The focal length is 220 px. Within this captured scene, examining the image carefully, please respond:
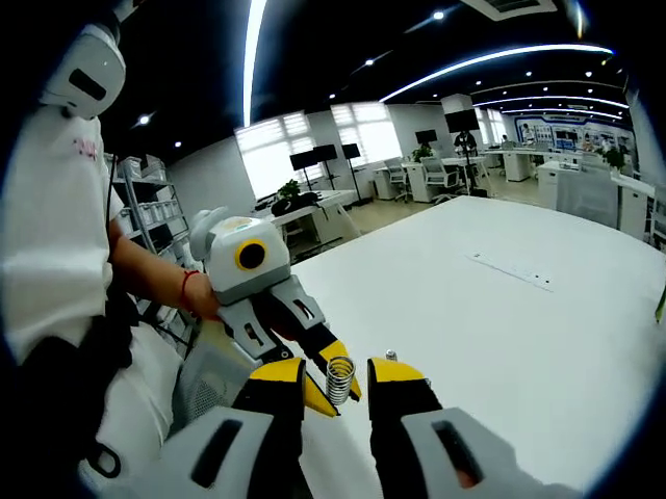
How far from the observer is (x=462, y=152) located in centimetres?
344.7

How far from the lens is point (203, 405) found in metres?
0.220

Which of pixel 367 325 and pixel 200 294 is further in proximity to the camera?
pixel 367 325

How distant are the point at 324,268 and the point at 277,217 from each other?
5.318 ft

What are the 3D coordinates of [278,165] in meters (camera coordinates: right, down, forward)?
(-1.277, -1.998, 4.351)

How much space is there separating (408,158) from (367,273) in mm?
5106

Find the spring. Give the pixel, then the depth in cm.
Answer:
[341, 381], 11.4 cm

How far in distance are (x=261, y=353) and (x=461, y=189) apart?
4.182 meters

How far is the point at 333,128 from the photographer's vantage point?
14.812ft

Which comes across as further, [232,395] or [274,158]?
[274,158]

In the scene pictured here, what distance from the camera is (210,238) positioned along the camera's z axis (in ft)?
0.543

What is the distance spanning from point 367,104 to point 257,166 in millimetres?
3220

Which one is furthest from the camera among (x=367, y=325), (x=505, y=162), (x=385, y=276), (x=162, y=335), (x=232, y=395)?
(x=505, y=162)

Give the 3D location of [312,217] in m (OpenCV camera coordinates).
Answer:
(-0.346, -0.565, 3.058)

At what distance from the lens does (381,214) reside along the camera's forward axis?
12.728ft

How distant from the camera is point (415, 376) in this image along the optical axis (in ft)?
0.260

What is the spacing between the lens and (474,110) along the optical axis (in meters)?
2.385

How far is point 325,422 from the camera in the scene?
0.265m
